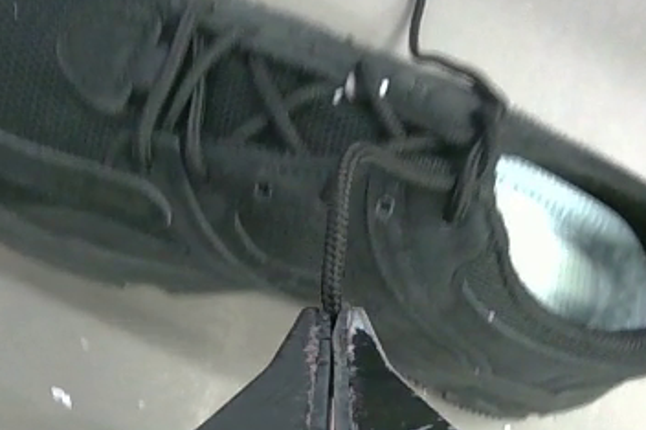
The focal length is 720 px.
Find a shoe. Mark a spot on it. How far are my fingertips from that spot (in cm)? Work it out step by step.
Where the fingertips would meet: pixel (333, 327), depth ≈ 14.9 cm
Shoe: pixel (138, 124), depth ≈ 17.6 cm
Forward = object depth − fingertip depth = 17.6 − 14.9 = 2.7 cm
Right of the fingertips ≈ -4.8 cm
Down from the fingertips ≈ -4.6 cm
Distance = √(forward² + right² + down²) = √(2.7² + (-4.8)² + (-4.6)²) = 7.2 cm
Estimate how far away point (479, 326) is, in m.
0.195
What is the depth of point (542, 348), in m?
0.203
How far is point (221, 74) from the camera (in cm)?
18.4
